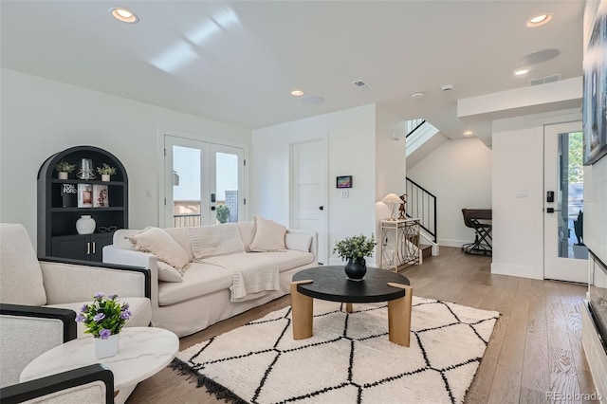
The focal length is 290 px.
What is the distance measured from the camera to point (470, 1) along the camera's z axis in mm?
2074

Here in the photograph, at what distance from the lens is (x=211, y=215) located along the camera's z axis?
5.16 metres

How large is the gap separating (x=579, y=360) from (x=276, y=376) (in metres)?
1.98

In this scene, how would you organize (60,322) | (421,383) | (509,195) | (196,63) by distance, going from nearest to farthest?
1. (60,322)
2. (421,383)
3. (196,63)
4. (509,195)

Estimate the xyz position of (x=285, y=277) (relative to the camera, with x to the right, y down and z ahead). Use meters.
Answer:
(-0.20, 0.83, 3.20)

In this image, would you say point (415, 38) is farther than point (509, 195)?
No

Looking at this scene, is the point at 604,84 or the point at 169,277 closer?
the point at 604,84

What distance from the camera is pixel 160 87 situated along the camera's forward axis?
3.69 m

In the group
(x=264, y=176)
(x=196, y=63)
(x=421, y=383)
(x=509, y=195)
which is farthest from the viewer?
(x=264, y=176)

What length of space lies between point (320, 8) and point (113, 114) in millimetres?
3290

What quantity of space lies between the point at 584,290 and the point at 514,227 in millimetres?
1057

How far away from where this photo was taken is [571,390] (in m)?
1.62

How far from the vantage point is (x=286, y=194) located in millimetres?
5379

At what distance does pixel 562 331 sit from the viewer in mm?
2348

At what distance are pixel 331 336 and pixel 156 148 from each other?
3.79 metres

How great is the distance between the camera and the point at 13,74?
3.21m

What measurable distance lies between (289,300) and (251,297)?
491mm

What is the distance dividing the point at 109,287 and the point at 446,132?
6.37 m

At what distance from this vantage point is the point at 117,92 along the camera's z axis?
3861 millimetres

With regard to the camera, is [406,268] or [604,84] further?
[406,268]

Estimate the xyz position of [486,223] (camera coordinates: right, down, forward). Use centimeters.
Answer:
(397, 46, 635)

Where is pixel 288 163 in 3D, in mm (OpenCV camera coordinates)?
(-270, -705, 5363)

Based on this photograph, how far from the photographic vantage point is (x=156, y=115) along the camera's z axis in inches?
175
